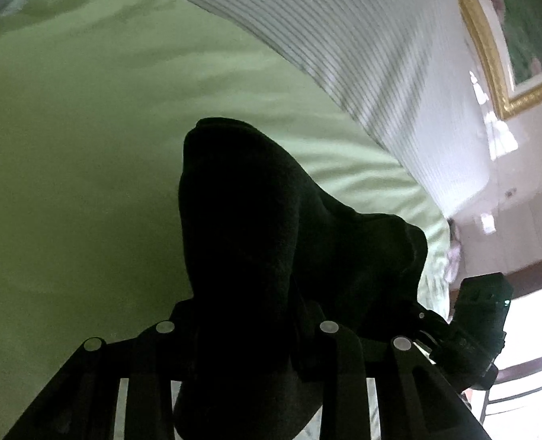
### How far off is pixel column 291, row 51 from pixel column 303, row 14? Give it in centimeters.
Looks like 6.8 centimeters.

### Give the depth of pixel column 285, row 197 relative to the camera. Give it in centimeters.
Approximately 9.5 centimeters.

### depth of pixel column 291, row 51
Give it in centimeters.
Maybe 32.1 centimeters.

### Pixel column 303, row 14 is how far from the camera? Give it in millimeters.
It's about 261 millimeters away.

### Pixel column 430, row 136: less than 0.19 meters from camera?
No

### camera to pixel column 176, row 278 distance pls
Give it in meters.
The camera is 0.169 meters from pixel column 176, row 278.

